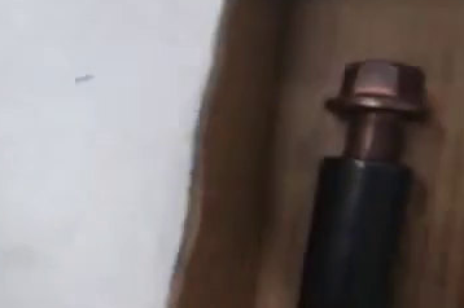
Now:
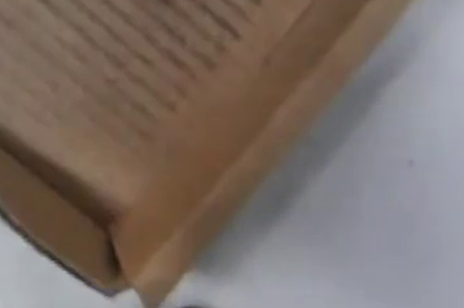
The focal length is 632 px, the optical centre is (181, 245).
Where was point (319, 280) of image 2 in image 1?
out of view
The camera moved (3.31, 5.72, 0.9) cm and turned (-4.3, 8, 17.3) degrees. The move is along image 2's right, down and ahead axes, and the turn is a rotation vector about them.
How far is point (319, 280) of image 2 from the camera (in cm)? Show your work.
Same point in image 1: out of view, so can't triangulate
Depth by eye ≈ 15.1 cm
